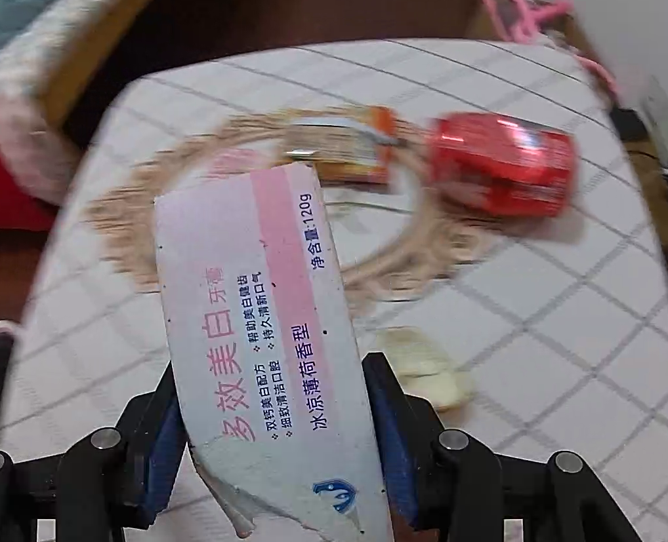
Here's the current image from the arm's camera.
Operator: Give a pixel on an orange snack wrapper, and its distance along the optical axis in meters.
Robot: (341, 147), 0.292 m
Operator: Where in the image can you see the red cola can?
Robot: (502, 170)
